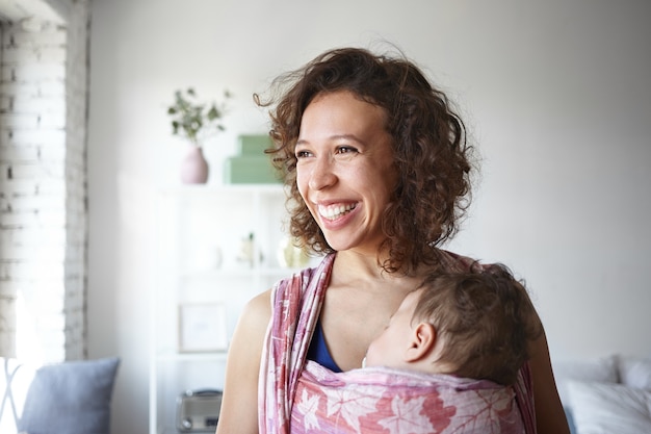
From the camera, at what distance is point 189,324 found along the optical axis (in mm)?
3881

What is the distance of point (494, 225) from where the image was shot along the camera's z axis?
165 inches

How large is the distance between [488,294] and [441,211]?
0.66ft

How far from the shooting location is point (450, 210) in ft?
4.33

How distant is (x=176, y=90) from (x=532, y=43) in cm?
207

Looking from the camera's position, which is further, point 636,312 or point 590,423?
point 636,312

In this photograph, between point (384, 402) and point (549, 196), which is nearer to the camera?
point (384, 402)

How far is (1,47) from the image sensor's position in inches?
144

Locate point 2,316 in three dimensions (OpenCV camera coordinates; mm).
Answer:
(-1592, 492, 3625)

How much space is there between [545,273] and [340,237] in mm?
3257

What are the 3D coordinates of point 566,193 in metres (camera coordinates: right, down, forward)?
(1.39, -0.14, 4.25)

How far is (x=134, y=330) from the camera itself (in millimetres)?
4059

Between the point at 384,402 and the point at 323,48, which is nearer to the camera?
the point at 384,402

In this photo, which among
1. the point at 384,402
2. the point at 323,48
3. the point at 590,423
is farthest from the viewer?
the point at 323,48

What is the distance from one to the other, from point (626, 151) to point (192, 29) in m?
2.60

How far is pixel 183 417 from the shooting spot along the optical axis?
12.1ft

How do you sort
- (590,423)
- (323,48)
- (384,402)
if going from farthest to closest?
(323,48), (590,423), (384,402)

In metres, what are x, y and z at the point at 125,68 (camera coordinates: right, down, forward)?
(-1.12, -0.83, 4.10)

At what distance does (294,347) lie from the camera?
1.20 m

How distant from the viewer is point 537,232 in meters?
4.22

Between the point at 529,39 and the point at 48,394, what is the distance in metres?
3.20

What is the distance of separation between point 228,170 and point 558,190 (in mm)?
1907

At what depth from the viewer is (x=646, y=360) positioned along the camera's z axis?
13.3ft
